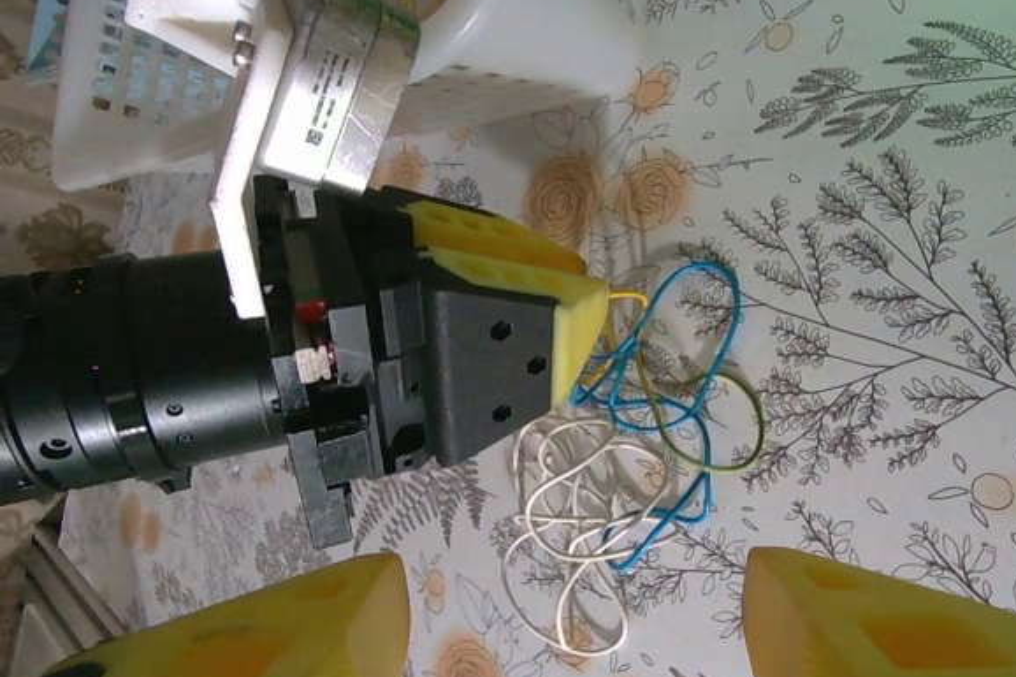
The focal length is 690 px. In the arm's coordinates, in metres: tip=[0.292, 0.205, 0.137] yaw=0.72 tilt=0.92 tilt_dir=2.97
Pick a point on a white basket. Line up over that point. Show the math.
White basket: pixel (537, 32)
Where the gripper would land: (859, 528)
Error right in the image ≈ -0.044 m
Error up in the image ≈ 0.130 m
Image right, in the arm's axes = (cos(yaw), sin(yaw)) = (cos(0.72), sin(0.72)) = (0.752, 0.659)
Image up, in the arm's axes = (-sin(yaw), cos(yaw)) = (-0.659, 0.752)
Move = error right * image right + error up * image up = -0.044 * (0.752, 0.659) + 0.130 * (-0.659, 0.752) = (-0.119, 0.069) m
Goal = tip + move = (0.292, 0.205) + (-0.119, 0.069) = (0.173, 0.274) m
Distance to move = sqrt((-0.119)^2 + 0.069^2) = 0.138 m
Lined up before moving (within 0.02 m)? 0.138 >= 0.02, so no
